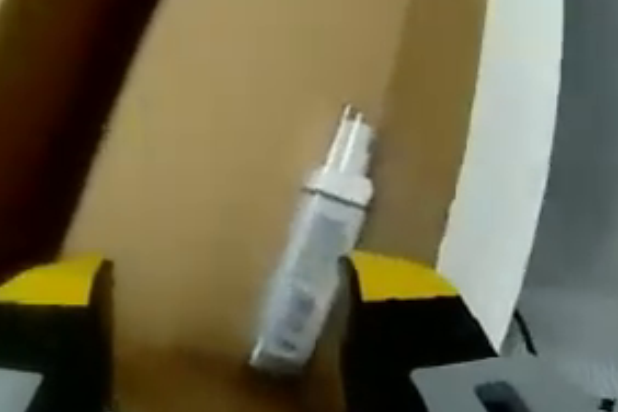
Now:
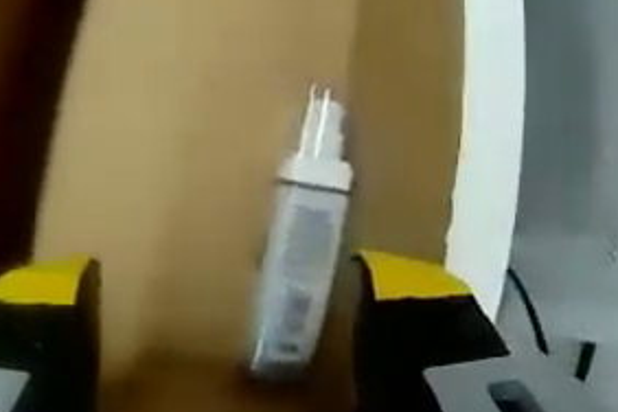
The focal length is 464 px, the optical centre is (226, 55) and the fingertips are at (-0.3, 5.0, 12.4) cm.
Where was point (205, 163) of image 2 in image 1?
[240, 167]
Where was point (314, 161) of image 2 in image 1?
[339, 175]
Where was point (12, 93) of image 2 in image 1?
[76, 86]
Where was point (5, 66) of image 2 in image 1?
[73, 62]
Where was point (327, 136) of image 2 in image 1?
[354, 155]
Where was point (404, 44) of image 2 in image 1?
[431, 76]
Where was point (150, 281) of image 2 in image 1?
[174, 270]
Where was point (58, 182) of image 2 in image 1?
[105, 167]
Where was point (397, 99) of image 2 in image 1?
[419, 124]
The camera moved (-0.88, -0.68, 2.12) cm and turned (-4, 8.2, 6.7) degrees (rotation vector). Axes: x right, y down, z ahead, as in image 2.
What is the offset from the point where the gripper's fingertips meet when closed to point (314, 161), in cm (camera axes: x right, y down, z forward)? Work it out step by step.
Same point in image 1: (339, 175)
Lens distortion: too large to triangulate
Depth by eye: about 16.9 cm
Right of the camera: about 3.3 cm
Down from the camera: about 4.0 cm
From the fingertips = (right, down, depth) - fingertips = (3.3, 4.0, 16.9) - (-0.3, 5.0, 12.4) = (3.6, -1.0, 4.5) cm
Between the fingers? no
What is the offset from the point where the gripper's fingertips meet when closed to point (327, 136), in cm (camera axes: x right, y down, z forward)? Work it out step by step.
Same point in image 1: (354, 155)
Lens distortion: too large to triangulate
Depth by eye: about 17.5 cm
Right of the camera: about 3.9 cm
Down from the camera: about 3.2 cm
From the fingertips = (right, down, depth) - fingertips = (3.9, 3.2, 17.5) - (-0.3, 5.0, 12.4) = (4.2, -1.8, 5.1) cm
Between the fingers? no
